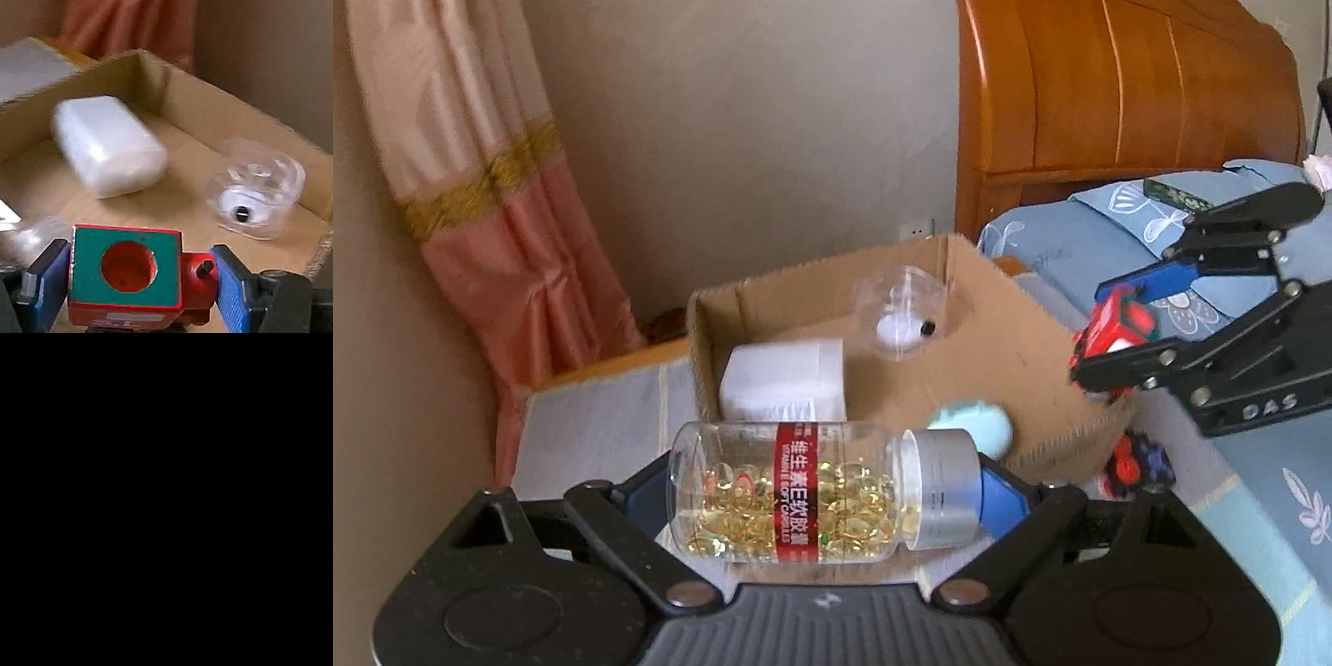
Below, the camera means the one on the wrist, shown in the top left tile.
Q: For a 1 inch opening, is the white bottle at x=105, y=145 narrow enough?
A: no
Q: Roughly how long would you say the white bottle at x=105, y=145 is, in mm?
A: Probably 101 millimetres.
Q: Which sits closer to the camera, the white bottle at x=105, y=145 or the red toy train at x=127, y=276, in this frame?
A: Pretty sure it's the red toy train.
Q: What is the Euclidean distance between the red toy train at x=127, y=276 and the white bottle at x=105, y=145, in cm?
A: Looks like 21.4 centimetres.
